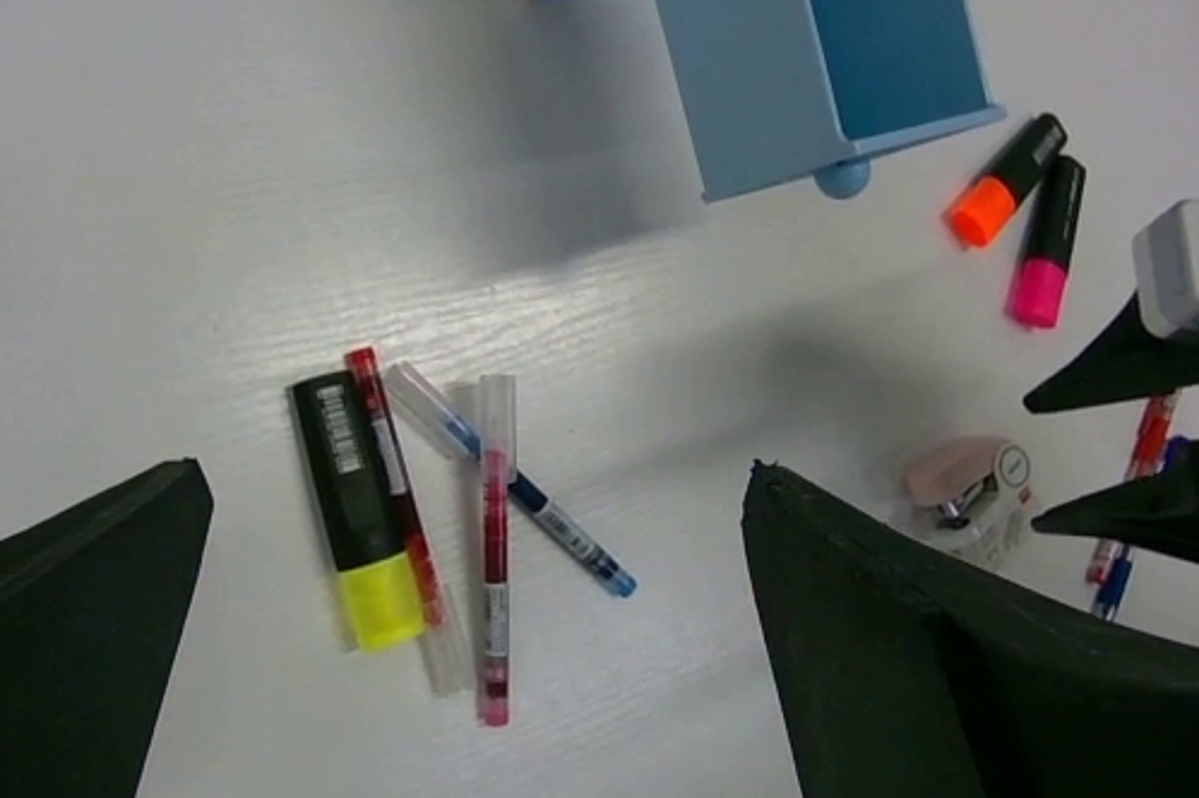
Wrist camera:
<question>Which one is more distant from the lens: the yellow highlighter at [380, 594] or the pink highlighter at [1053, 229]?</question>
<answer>The farther one is the pink highlighter.</answer>
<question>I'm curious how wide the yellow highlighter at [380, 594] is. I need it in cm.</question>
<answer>2.6 centimeters</answer>
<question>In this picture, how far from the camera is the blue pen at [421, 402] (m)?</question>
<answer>About 0.375 meters from the camera.</answer>
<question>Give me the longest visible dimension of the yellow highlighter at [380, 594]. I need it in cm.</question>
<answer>Roughly 10.3 centimeters at its longest.</answer>
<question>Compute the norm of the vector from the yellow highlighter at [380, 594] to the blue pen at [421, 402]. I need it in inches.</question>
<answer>Roughly 3.0 inches.</answer>
